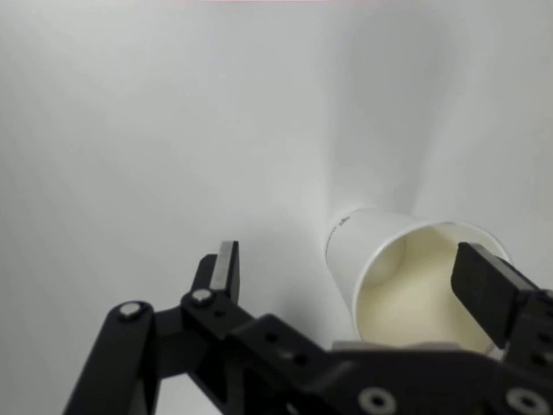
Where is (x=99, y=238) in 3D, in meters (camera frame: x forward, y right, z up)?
(0.253, -0.107, -0.019)

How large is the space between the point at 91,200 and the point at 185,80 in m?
0.090

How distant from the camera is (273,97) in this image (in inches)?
10.01

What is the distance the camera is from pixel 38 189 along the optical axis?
242mm

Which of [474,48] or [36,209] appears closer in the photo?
[36,209]

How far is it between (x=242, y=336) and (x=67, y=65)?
0.681 feet

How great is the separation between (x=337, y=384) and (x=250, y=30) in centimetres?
21.7

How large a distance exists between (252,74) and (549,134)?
0.206 metres

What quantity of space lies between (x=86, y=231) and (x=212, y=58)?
5.00 inches

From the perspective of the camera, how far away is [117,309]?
103 millimetres

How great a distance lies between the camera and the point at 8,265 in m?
0.247

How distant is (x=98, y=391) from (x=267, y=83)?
0.206m

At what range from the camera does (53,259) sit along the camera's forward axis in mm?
251

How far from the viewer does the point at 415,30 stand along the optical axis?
0.261 meters

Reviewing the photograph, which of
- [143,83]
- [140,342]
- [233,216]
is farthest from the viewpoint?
[233,216]

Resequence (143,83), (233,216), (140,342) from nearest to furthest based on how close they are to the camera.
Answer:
(140,342) < (143,83) < (233,216)

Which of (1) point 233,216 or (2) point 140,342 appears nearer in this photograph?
(2) point 140,342

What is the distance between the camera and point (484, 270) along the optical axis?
147mm

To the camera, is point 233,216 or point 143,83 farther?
point 233,216

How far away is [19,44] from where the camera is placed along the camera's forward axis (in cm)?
22.7

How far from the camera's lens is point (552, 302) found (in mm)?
121

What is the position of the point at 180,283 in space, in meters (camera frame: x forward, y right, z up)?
(0.266, -0.061, -0.048)

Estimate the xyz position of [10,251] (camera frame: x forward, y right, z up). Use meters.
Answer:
(0.246, -0.157, -0.026)
